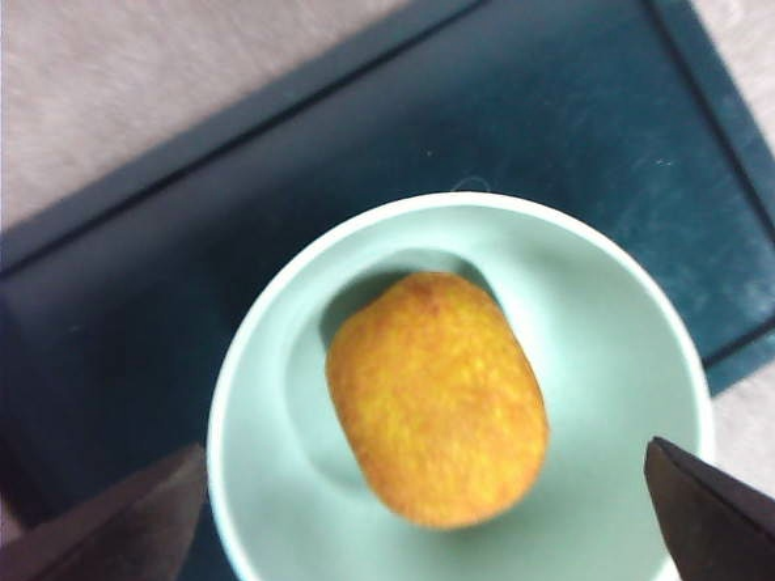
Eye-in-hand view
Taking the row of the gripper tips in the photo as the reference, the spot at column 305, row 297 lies above it.
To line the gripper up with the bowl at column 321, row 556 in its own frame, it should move 3.0 cm to the left and 4.9 cm down.
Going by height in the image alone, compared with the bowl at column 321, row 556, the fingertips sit higher.
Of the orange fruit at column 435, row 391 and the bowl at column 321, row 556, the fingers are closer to the orange fruit.
